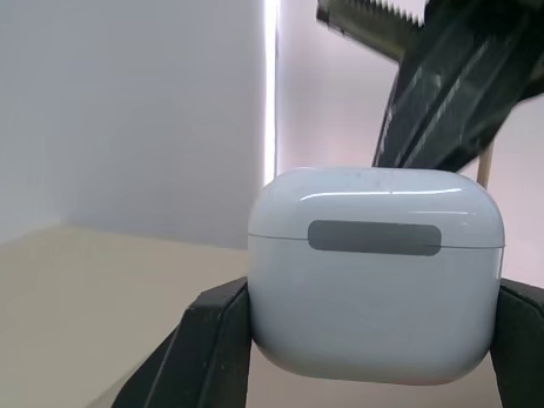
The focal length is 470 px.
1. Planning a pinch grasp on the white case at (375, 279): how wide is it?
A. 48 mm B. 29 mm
A
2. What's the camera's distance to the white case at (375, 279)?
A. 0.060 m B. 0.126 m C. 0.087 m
C
